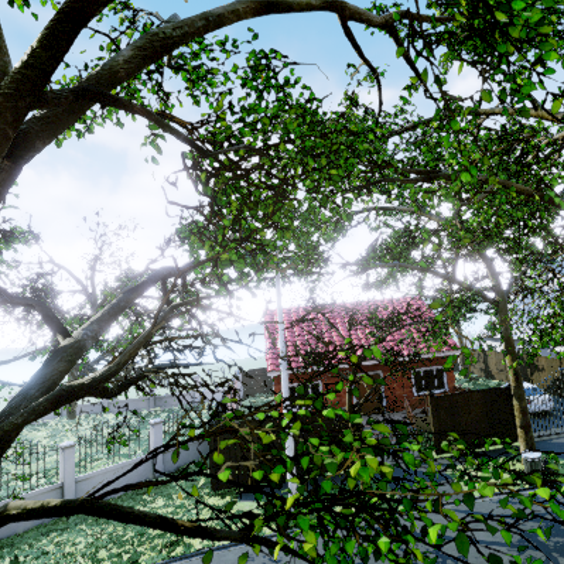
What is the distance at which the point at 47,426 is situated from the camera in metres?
38.4

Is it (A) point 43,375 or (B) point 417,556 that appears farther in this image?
(A) point 43,375

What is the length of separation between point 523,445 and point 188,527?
55.1 feet

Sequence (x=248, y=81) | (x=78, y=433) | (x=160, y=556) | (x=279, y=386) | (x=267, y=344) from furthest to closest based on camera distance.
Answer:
(x=78, y=433), (x=267, y=344), (x=279, y=386), (x=160, y=556), (x=248, y=81)

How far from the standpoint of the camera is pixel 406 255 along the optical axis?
19087 mm

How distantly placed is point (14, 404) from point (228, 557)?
10.8m

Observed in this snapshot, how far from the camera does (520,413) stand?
54.3 ft

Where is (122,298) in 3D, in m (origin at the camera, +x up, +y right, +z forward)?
(-0.18, -2.07, 6.50)

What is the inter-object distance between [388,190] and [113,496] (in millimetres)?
16615

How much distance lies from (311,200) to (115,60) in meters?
3.61

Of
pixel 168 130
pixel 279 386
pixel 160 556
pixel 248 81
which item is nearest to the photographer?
pixel 168 130

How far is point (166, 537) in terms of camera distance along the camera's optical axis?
50.1 feet

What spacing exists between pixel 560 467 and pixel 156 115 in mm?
17614

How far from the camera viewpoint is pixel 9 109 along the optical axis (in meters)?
3.87

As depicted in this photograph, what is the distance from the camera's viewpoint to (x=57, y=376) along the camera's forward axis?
5.39 m

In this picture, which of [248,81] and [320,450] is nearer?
[320,450]

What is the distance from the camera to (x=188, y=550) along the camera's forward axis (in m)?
14.3

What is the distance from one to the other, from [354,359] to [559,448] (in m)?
18.1

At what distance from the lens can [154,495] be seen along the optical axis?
63.9ft

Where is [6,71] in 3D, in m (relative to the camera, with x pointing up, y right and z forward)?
(2.19, -2.77, 4.91)

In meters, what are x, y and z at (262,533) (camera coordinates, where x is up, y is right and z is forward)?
(-7.60, -0.43, 14.76)

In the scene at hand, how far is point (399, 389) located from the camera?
2466 centimetres

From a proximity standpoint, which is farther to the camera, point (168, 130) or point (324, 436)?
point (168, 130)
